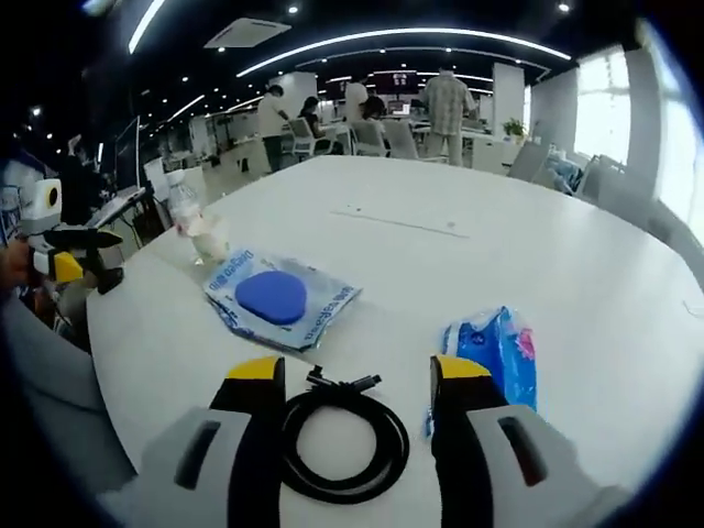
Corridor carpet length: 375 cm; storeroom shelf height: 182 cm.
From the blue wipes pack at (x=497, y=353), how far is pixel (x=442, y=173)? approximately 73.0 centimeters
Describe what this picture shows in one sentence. A two-fingered gripper with yellow tips is held over a white table with a coiled black cable and blue packets on it, while people stand and sit in an office behind.
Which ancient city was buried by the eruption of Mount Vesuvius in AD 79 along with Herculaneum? Pompeii
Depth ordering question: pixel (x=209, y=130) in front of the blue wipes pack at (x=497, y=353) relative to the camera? no
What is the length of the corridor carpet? The corridor carpet is 375 cm long.
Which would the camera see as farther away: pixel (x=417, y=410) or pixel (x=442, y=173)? pixel (x=442, y=173)
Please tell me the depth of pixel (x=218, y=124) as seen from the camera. approximately 447.0 centimeters
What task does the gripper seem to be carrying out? It seems to be reaching for a coiled black cable on the table.
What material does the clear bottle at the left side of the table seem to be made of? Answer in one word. Plastic
